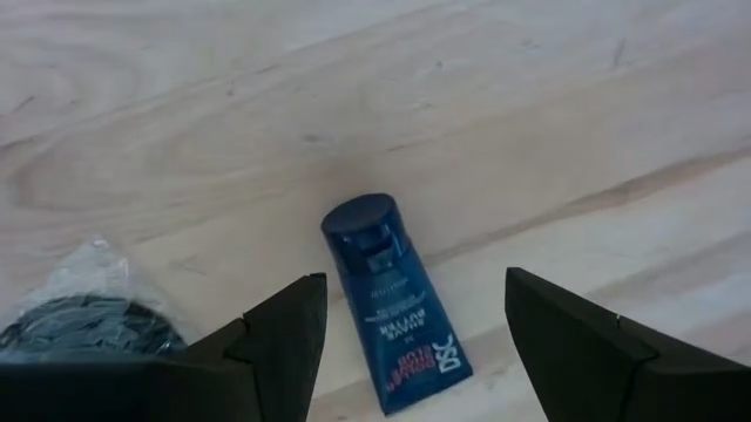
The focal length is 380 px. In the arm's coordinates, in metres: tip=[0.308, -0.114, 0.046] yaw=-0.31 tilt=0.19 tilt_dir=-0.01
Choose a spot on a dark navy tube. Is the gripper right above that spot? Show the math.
Dark navy tube: at (393, 307)
Going straight down, the gripper lands at: (391, 244)
Error right in the image ≈ 0.001 m
Error up in the image ≈ -0.027 m
Image right, in the arm's axes = (cos(yaw), sin(yaw)) = (cos(-0.31), sin(-0.31)) = (0.952, -0.305)
Image up, in the arm's axes = (-sin(yaw), cos(yaw)) = (0.305, 0.952)
Move = error right × image right + error up × image up = 0.001 × (0.952, -0.305) + (-0.027) × (0.305, 0.952) = (-0.007, -0.026) m
New position = tip + move = (0.308, -0.114) + (-0.007, -0.026) = (0.301, -0.140) m
Distance to move = √((-0.007)² + (-0.026)²) = 0.027 m
Lined up (within 0.02 m)? 0.027 ≥ 0.02, so no
